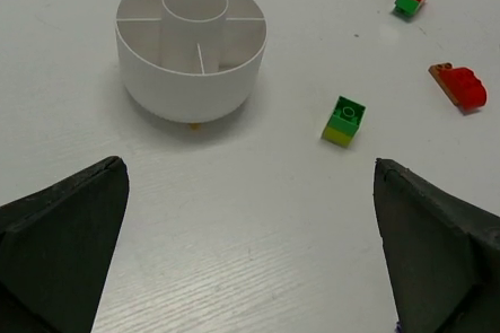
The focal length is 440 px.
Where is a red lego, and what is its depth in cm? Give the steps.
Position in the image: (459, 82)
Edges: (447, 93), (473, 73)
Span in the image = √((473 − 447)² + (93 − 73)²) = 33 px
True span ≈ 4.0 cm
Distance from the camera = focal length × true span / span in the image = 440 × 4.0 / 33 = 53.3 cm
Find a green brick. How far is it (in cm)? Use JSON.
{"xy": [406, 3], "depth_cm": 64.6}
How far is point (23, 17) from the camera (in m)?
0.521
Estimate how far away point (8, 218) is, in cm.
9.2
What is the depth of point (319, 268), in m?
0.407
